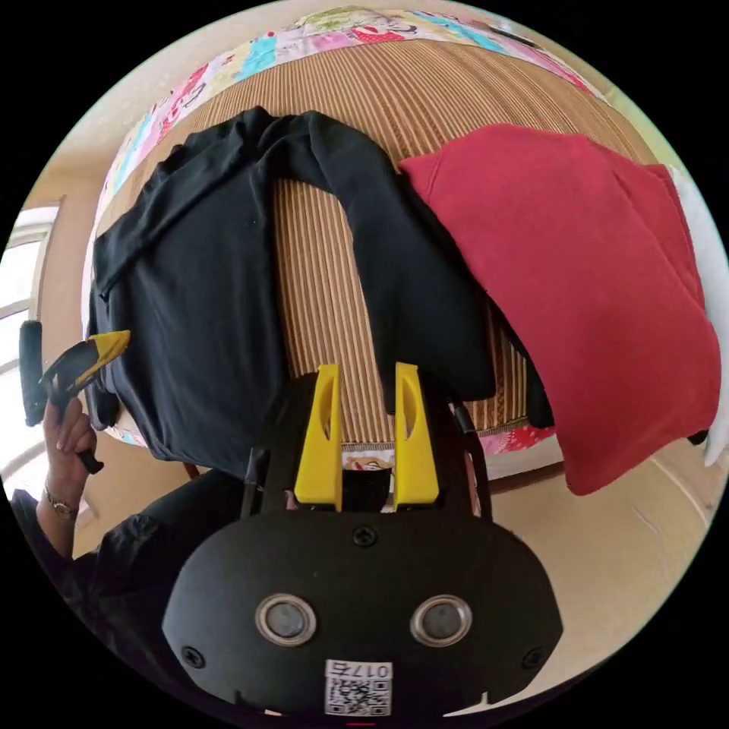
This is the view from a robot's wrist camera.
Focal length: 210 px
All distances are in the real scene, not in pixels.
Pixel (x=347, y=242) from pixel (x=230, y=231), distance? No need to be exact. Approximately 16 centimeters
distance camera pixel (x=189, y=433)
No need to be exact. Approximately 28 centimeters
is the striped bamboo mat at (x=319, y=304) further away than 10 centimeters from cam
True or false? True
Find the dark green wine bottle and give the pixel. Not in frame
